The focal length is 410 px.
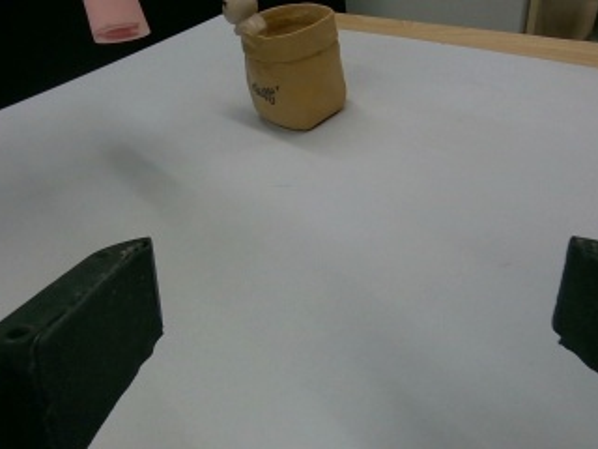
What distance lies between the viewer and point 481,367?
161 mm

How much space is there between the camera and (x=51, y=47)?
2.716 ft

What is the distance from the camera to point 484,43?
0.423 m

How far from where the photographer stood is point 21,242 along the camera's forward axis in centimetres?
30.1

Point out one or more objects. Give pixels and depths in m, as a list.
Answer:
- pouch (296, 64): 0.295 m

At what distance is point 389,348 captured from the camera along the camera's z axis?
0.176 metres

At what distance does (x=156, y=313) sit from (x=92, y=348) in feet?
0.064

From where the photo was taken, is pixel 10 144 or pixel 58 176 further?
pixel 10 144

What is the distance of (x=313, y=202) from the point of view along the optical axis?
0.856 ft

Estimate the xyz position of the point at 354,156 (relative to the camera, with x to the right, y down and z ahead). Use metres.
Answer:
(0.040, -0.049, 0.290)

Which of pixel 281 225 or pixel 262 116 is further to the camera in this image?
pixel 262 116

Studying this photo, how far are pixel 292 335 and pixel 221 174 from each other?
15.7 cm

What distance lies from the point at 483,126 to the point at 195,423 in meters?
0.257

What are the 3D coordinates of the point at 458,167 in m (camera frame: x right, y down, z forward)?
(0.103, -0.036, 0.255)

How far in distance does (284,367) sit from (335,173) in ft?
0.470

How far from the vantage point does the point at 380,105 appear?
33.6 cm

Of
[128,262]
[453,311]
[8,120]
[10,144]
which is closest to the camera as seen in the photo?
[128,262]

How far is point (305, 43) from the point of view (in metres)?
0.287
